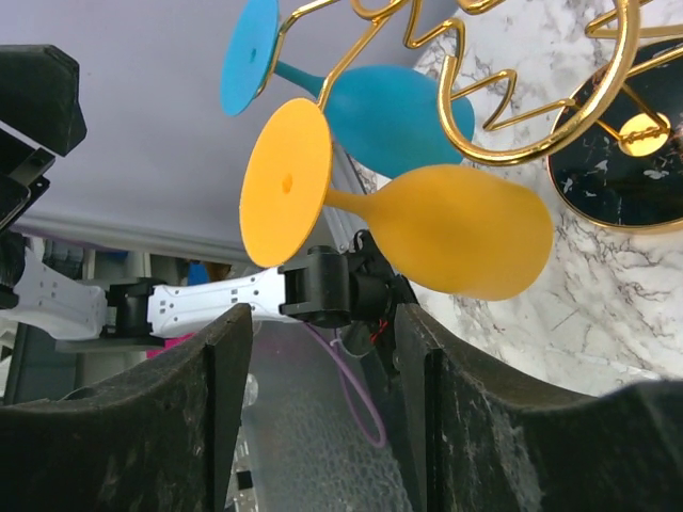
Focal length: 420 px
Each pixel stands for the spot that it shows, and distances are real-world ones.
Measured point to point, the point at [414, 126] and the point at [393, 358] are 32 centimeters apart.
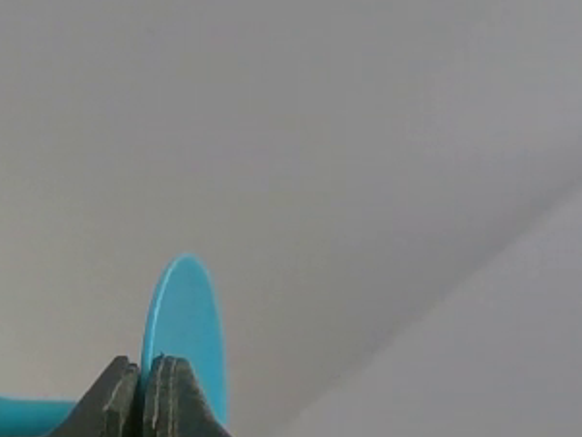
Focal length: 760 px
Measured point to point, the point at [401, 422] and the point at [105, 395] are 100 centimeters apart.
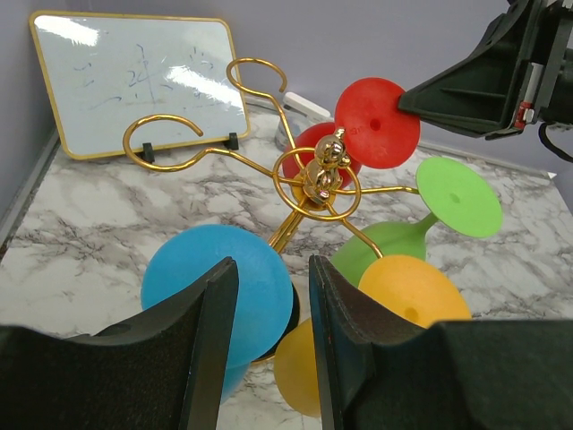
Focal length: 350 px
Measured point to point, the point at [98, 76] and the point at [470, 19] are 63 centimeters apart.
